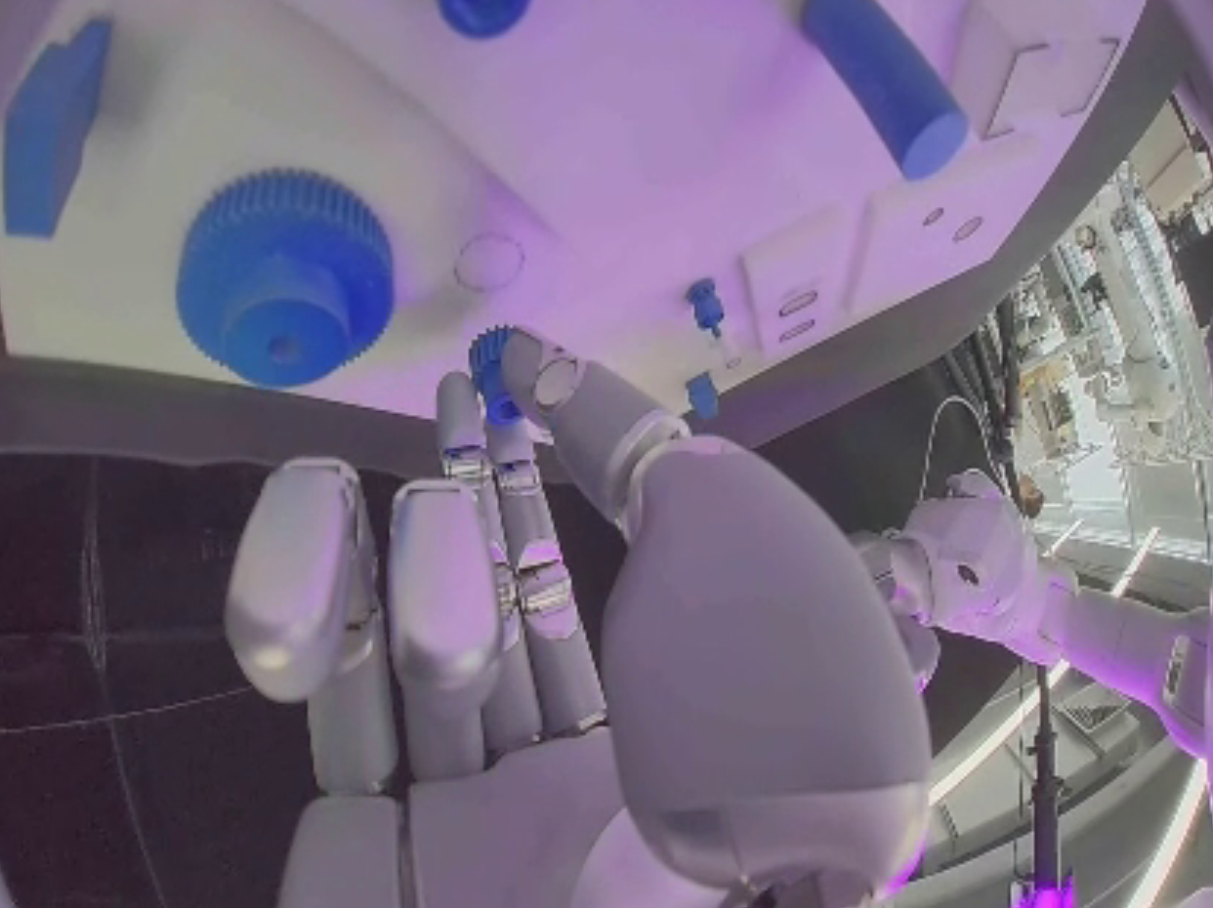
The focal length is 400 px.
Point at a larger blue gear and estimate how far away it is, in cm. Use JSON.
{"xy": [285, 276], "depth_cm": 6.7}
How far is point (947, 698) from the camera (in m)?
0.990
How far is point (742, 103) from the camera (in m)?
0.077
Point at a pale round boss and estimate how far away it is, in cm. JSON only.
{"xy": [487, 265], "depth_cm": 11.8}
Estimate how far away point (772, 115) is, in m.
0.082
